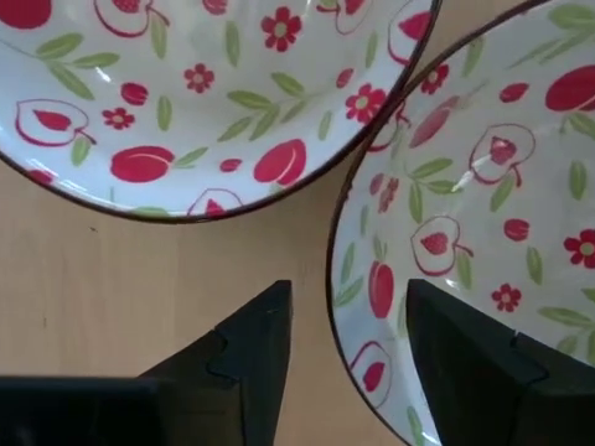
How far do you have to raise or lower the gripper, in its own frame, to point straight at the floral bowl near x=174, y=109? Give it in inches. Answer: up 1.9
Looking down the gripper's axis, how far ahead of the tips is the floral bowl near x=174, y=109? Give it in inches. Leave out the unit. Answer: 1.3
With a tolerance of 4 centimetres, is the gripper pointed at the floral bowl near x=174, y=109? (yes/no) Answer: No
